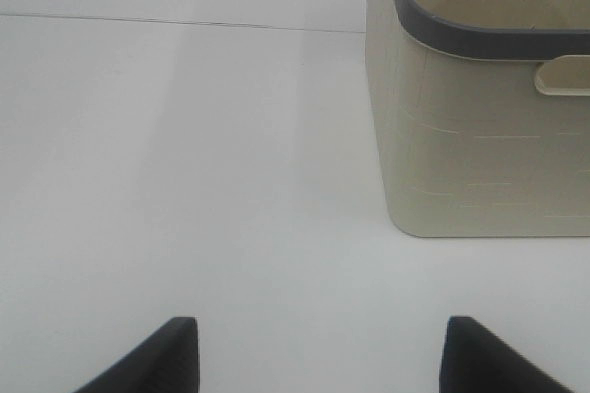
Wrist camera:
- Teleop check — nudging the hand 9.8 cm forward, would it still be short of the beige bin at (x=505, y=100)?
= Yes.
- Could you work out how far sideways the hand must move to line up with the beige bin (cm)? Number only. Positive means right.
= 12.8
